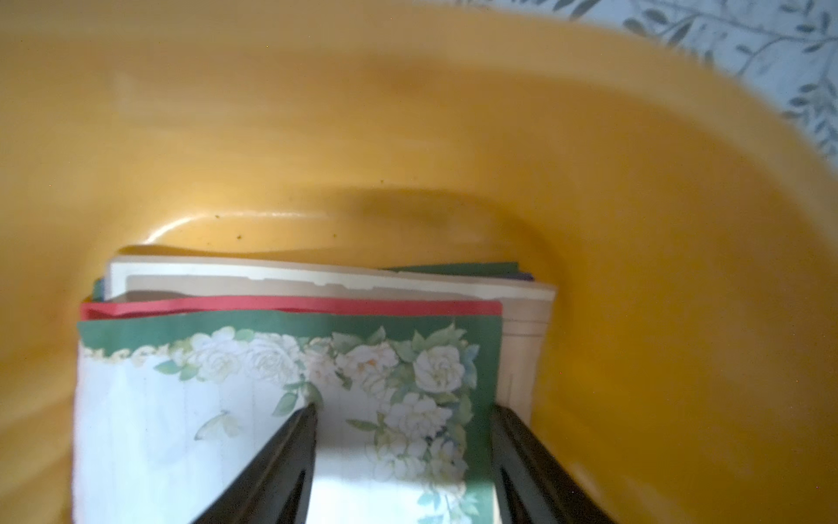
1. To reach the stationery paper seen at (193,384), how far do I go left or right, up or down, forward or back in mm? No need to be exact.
62 millimetres left; 19 millimetres up; 2 millimetres back
